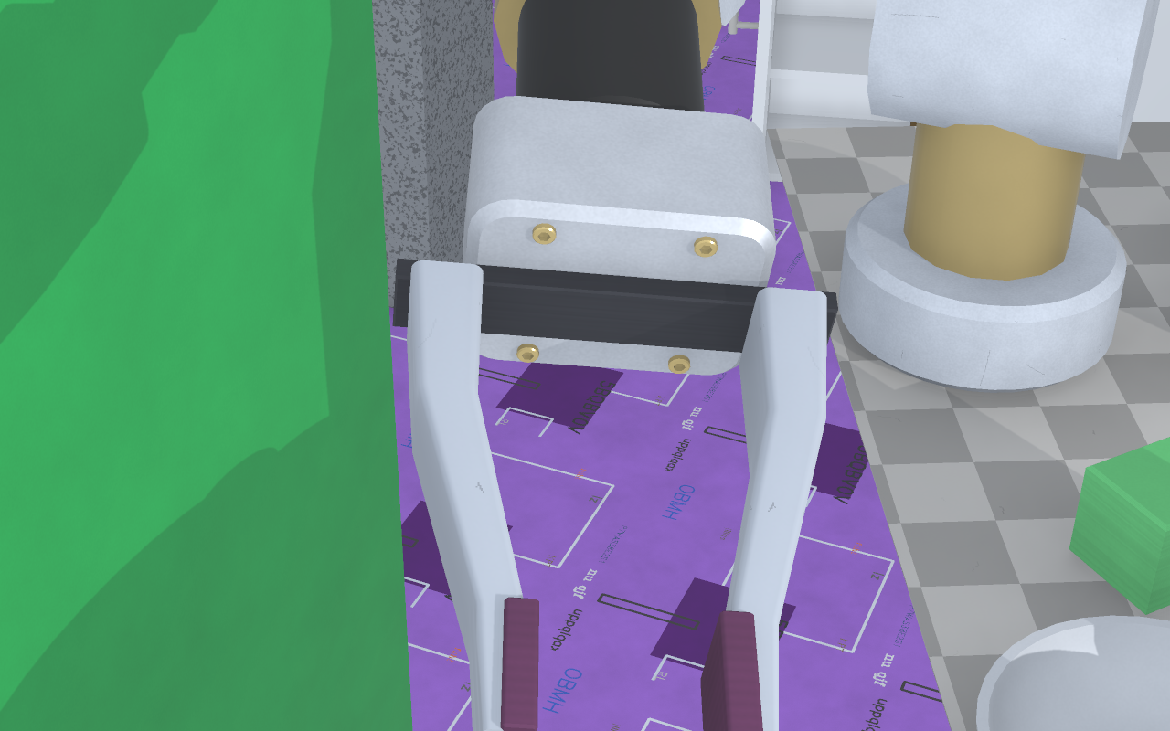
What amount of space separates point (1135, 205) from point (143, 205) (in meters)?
0.387

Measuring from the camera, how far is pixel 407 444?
212.2 cm

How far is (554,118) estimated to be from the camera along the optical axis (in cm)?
40.7

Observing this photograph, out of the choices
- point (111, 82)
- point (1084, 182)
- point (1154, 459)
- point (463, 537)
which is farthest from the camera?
point (1084, 182)

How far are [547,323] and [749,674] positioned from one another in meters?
0.103

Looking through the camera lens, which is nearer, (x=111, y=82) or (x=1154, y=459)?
(x=1154, y=459)

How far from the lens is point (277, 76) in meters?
0.698

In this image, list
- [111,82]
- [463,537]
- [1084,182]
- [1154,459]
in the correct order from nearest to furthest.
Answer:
1. [463,537]
2. [1154,459]
3. [111,82]
4. [1084,182]

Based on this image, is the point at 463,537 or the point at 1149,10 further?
the point at 1149,10

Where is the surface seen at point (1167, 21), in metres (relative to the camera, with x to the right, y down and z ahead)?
(0.732, -0.432, 2.360)

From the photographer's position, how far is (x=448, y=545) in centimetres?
35.6

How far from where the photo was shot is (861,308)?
0.651 m

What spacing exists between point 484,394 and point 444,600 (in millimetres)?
364

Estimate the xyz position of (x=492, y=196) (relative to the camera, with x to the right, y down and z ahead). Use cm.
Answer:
(-1.9, -3.5, 39.0)

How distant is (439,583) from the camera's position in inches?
75.85

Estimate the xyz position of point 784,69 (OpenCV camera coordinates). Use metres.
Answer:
(0.271, -0.401, 2.545)

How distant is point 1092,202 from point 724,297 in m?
0.396

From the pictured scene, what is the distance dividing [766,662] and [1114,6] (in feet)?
1.025

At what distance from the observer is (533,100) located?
0.410 metres

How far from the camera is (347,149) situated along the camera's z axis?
2.506 feet

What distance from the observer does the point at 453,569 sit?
354 mm

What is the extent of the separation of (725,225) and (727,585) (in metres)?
1.563

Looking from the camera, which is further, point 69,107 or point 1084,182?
point 1084,182
